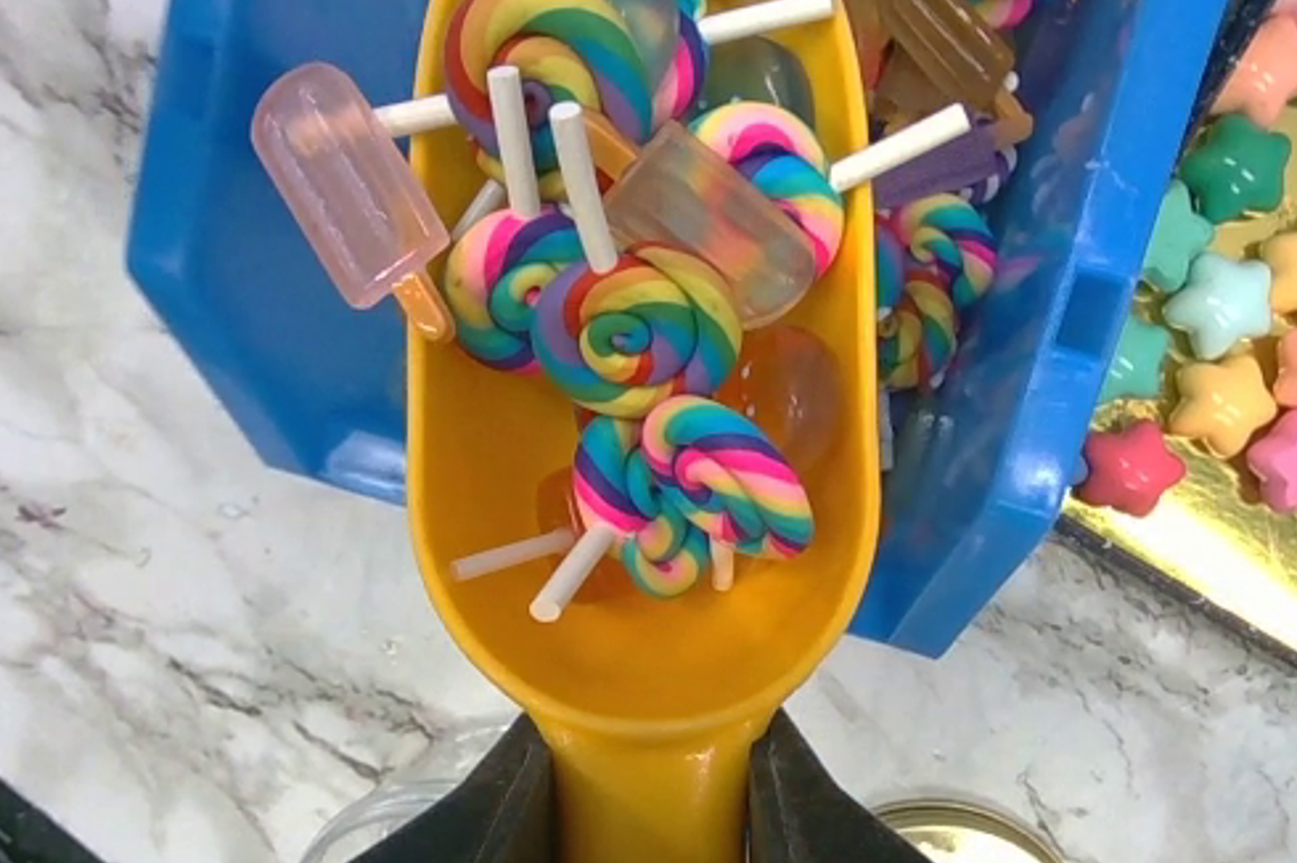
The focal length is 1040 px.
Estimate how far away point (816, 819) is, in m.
0.098
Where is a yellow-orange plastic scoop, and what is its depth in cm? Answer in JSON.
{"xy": [649, 692], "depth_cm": 12.2}
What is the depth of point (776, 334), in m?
0.136
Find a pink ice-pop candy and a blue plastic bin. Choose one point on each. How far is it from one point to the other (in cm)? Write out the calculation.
Pink ice-pop candy: at (366, 215), depth ≈ 12.2 cm
Blue plastic bin: at (308, 369), depth ≈ 20.8 cm
Gap across the image ≈ 4.0 cm
Depth gap = 20.8 - 12.2 = 8.6 cm
Total distance = √(gap across the image² + depth gap²) = √(4.0² + 8.6²) = 9.5 cm
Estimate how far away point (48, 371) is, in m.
0.286
